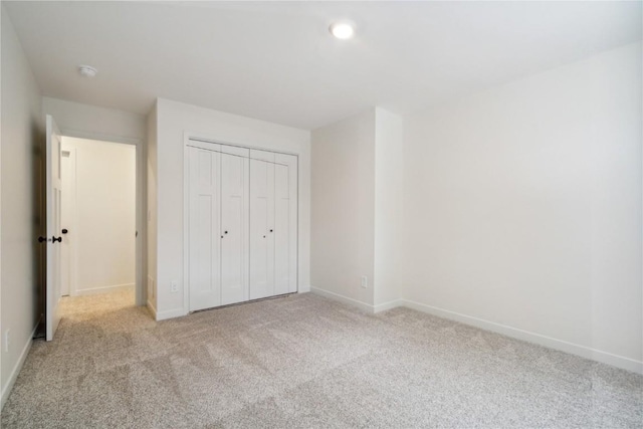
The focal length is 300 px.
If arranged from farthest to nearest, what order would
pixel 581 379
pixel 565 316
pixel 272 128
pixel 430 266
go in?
pixel 272 128 → pixel 430 266 → pixel 565 316 → pixel 581 379

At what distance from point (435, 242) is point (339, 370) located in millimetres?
1822

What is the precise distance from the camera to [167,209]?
3225 mm

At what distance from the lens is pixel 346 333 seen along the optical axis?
2.80 m

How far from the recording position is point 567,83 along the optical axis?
243cm

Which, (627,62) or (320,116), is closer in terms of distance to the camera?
(627,62)

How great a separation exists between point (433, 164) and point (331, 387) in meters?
2.48

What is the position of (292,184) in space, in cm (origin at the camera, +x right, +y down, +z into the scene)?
(-40, -42, 425)

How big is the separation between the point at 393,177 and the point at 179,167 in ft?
7.91

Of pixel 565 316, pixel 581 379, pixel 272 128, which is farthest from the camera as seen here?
pixel 272 128

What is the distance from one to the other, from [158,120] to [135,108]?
0.50 meters

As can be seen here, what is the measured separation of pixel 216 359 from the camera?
7.50 ft

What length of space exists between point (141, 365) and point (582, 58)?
4.00 meters

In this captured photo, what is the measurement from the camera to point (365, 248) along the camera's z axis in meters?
3.51

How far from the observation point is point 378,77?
2.69 m

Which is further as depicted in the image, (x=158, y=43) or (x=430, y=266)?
(x=430, y=266)

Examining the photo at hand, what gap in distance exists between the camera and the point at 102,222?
14.1ft

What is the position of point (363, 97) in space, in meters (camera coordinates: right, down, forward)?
(0.43, -1.20, 3.15)

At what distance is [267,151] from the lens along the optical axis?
401 cm

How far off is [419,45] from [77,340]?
11.9 ft

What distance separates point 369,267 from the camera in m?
3.46

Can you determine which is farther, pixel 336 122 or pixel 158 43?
pixel 336 122

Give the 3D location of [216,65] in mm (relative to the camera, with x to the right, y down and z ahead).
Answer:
(-850, -1204, 2469)
